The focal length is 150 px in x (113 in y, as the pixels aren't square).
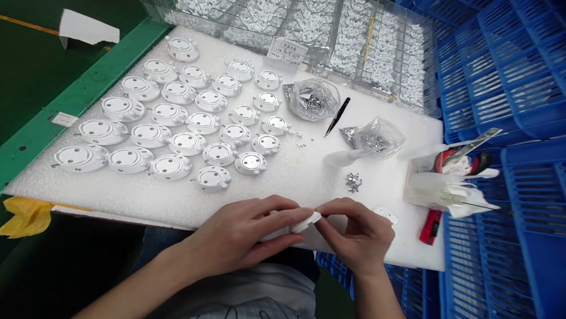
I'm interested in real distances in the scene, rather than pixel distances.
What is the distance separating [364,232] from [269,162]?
15.6cm

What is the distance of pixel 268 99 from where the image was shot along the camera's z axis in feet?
0.764

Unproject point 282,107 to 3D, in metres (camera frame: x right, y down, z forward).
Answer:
(-0.001, -0.118, 0.256)

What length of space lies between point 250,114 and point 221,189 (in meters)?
0.147

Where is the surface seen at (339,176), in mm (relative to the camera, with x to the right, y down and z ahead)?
(91, 37, 243)

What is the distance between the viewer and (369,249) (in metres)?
0.148

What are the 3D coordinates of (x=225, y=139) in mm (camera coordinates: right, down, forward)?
(-79, -37, 203)

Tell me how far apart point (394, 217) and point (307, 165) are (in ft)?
0.544

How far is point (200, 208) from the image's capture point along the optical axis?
180mm

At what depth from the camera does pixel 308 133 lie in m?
0.251

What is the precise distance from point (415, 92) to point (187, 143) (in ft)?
1.777

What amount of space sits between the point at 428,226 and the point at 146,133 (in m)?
0.454

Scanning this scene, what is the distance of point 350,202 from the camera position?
0.155 metres

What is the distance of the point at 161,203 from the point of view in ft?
0.562

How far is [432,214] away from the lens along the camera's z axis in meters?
0.257

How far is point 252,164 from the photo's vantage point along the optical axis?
196 mm

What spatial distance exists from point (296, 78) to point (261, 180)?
0.264 meters

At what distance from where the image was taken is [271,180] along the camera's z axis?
21.4 cm
